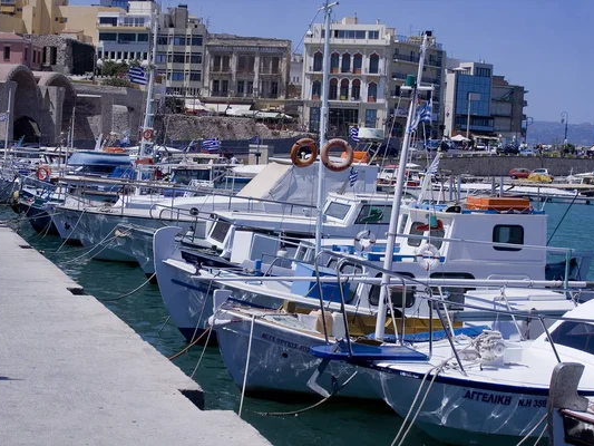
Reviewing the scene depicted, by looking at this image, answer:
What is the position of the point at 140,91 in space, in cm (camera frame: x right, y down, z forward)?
(-1302, -1092, 7991)

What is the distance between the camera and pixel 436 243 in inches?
654

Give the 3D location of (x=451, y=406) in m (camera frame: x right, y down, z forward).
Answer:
(1.71, 2.03, 10.59)

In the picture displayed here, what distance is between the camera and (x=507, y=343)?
11493mm

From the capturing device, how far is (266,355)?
1264 cm

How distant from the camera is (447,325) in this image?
12.2 metres

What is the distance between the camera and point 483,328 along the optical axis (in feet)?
42.2

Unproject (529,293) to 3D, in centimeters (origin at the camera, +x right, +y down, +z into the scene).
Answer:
(359, 109, 1476)

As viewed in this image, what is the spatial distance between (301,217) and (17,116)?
50.8 metres

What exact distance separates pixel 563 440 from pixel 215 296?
650cm

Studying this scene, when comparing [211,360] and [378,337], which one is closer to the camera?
[378,337]

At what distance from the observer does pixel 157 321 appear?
60.0 ft

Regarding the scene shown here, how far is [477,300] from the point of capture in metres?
13.7

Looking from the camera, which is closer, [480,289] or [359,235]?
[480,289]

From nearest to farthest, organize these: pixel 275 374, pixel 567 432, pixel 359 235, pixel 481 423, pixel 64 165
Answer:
1. pixel 567 432
2. pixel 481 423
3. pixel 275 374
4. pixel 359 235
5. pixel 64 165

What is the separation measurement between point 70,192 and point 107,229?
6.33 m

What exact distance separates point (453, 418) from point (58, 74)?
6516cm

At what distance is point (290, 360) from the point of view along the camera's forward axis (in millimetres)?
12446

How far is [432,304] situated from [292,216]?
10.5 m

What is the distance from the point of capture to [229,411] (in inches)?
359

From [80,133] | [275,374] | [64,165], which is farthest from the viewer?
[80,133]

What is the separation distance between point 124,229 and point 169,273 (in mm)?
9297
